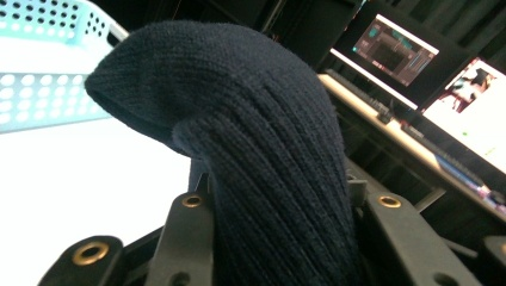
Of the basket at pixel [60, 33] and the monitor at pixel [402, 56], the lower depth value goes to the basket.
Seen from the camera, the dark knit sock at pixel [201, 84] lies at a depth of 6 centimeters.
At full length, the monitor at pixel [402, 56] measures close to 56 centimeters.
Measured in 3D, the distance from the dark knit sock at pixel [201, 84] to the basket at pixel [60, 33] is 50 centimeters.
